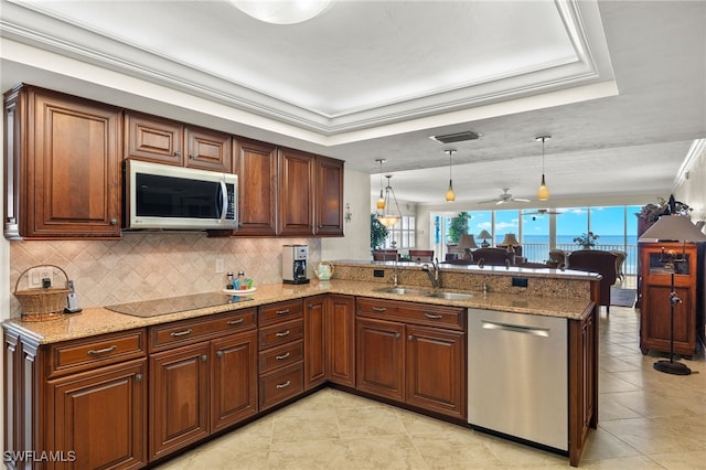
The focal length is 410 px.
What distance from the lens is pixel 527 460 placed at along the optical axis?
2465 millimetres

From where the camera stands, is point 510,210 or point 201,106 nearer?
point 201,106

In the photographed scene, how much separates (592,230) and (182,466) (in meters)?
11.6

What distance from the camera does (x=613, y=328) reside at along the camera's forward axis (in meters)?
5.73

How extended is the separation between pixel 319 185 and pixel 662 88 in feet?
9.01

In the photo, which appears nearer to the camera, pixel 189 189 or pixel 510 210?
pixel 189 189

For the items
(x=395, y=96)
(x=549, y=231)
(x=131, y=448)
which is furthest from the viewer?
(x=549, y=231)

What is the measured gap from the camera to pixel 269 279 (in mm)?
3920

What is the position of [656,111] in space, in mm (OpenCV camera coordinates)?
(2074, -840, 2773)

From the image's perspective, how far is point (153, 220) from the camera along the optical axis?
102 inches

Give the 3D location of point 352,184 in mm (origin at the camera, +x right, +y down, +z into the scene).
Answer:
(-7, -620, 5016)

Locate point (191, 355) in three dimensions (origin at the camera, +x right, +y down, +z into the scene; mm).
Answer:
(-1011, 756, 2543)

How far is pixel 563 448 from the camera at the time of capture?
2449 mm

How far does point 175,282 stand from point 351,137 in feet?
6.15

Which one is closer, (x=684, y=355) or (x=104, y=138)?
(x=104, y=138)

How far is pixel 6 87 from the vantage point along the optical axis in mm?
2211

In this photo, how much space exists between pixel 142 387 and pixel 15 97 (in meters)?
1.73

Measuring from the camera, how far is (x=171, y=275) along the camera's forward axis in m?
3.12

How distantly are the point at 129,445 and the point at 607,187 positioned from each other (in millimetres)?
10089

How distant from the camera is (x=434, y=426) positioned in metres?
2.90

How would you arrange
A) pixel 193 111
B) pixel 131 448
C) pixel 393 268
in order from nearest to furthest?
pixel 131 448 < pixel 193 111 < pixel 393 268

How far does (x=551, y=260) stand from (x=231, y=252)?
619cm

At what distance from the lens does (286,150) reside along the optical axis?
3688 millimetres
